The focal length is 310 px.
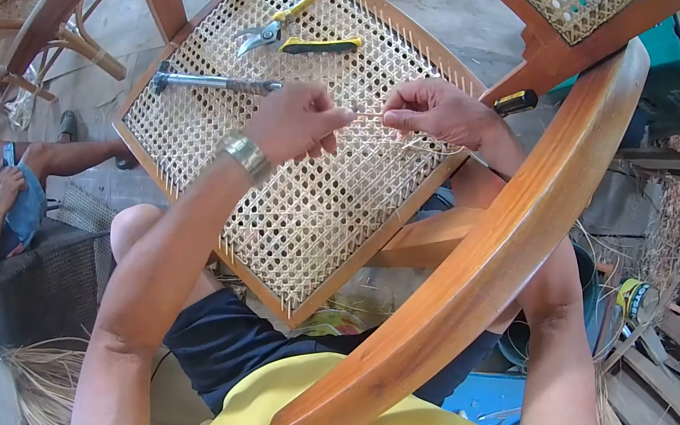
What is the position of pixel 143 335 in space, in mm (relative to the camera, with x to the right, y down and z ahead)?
(-182, 116, 227)

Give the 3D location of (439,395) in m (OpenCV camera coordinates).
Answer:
(0.166, 0.295, 0.418)

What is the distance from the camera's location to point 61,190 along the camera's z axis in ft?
2.96

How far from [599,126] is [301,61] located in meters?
0.39

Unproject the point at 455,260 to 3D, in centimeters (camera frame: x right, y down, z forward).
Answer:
(8.8, 3.6, 22.0)

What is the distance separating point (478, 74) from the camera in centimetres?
84.9

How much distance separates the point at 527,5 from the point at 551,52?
0.06 meters

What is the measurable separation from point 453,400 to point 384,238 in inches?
18.42

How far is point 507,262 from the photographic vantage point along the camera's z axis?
6.70 inches

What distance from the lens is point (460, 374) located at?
0.41 meters

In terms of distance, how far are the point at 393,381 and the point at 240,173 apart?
0.21m

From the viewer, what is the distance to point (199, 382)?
414 millimetres

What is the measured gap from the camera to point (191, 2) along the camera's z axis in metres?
0.82

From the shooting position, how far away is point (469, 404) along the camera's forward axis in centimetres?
57.7

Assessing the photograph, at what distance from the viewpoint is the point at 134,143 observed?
0.44 m

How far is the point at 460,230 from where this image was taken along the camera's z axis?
9.71 inches

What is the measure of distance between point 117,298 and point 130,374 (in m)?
0.07
